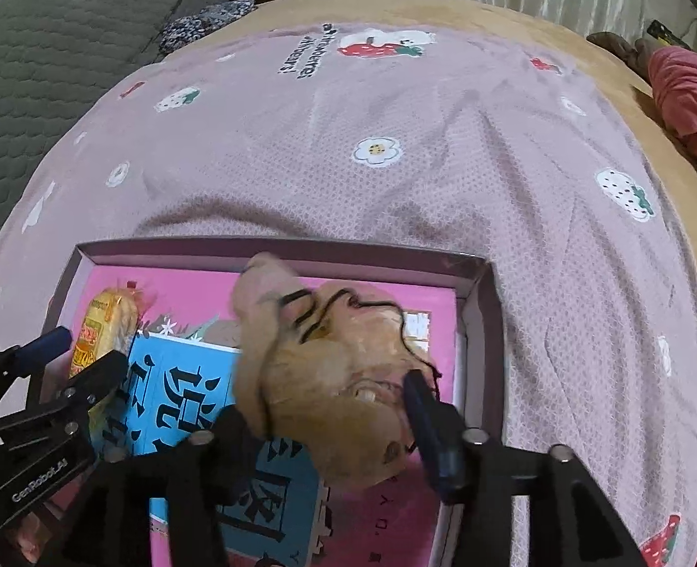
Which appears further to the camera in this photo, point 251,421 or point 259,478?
point 259,478

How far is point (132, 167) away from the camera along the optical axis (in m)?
0.246

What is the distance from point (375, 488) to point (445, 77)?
14.55 inches

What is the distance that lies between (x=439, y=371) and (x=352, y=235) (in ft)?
0.297

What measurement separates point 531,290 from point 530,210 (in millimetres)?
60

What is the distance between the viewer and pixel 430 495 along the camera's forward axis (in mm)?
116

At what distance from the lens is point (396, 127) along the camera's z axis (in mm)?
222

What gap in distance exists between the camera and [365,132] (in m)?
0.222

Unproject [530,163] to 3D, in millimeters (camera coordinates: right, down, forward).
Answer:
(141, -94, 194)

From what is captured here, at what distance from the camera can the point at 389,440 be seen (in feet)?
0.319

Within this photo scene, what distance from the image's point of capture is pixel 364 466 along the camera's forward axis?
9.7cm

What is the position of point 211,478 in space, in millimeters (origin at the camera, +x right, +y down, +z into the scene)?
(-35, 50, 61)

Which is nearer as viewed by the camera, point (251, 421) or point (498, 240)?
point (251, 421)

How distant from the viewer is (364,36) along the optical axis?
14.31 inches

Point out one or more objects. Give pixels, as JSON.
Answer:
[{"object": "black thread", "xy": [352, 302]}]

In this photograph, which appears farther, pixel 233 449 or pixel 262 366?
pixel 262 366

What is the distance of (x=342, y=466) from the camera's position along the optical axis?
3.81 inches

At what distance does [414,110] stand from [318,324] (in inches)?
8.59
